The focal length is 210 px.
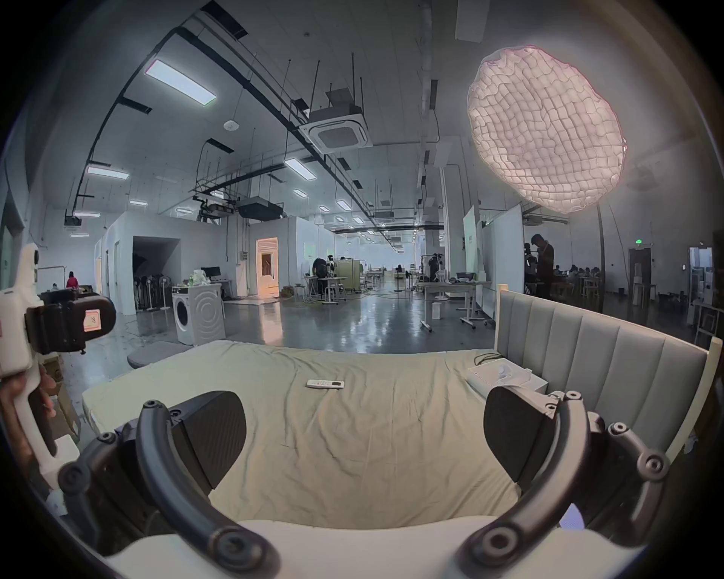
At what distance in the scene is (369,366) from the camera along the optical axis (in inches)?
40.93

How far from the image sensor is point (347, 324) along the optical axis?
3.861 m

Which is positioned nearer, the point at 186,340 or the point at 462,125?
the point at 186,340

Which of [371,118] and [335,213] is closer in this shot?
[371,118]

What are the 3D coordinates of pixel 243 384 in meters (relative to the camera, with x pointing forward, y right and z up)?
(0.804, -0.529, -0.421)

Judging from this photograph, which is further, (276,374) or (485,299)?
(485,299)

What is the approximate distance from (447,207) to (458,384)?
6043 millimetres

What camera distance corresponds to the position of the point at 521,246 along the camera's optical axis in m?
2.206

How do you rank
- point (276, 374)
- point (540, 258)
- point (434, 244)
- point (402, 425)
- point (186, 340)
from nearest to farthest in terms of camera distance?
point (402, 425) < point (276, 374) < point (186, 340) < point (540, 258) < point (434, 244)

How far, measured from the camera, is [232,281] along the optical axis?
7064 millimetres

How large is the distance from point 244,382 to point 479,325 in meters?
3.578

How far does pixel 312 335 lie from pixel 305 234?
5.228 m

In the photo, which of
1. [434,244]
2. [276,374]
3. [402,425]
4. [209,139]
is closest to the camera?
[402,425]

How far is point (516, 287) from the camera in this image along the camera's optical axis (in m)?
2.431

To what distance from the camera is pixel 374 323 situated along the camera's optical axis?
12.864 ft

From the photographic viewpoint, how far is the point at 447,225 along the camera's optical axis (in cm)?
576.7

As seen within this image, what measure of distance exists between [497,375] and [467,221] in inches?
166.74

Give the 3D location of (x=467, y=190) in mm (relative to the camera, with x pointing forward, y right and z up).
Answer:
(5524, 3181, 2991)

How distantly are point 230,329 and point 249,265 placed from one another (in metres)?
4.858

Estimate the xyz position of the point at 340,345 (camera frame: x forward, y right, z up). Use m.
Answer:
(2.777, -0.281, -0.734)

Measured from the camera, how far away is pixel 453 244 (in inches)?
223.53

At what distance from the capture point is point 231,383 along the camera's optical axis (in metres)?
0.802

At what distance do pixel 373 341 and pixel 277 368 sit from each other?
6.638 feet
